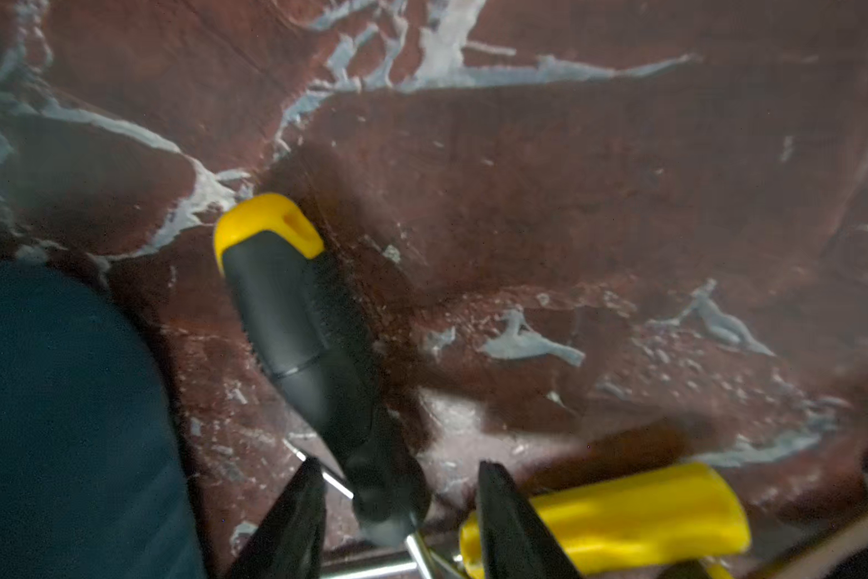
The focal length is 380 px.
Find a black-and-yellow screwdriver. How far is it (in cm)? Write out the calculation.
Position in the image: (303, 333)
Edge pixels: (248, 200), (401, 541)
Size in pixels = sqrt((401 - 248)^2 + (541 - 200)^2) = 374 px
Real size: about 8.7 cm
Distance from the camera = focal length * real size / size in pixels = 380 * 8.7 / 374 = 8.8 cm
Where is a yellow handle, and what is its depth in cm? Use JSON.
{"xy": [610, 518], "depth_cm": 9.1}
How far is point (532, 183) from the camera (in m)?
0.087
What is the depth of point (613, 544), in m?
0.090
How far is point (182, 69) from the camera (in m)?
0.095
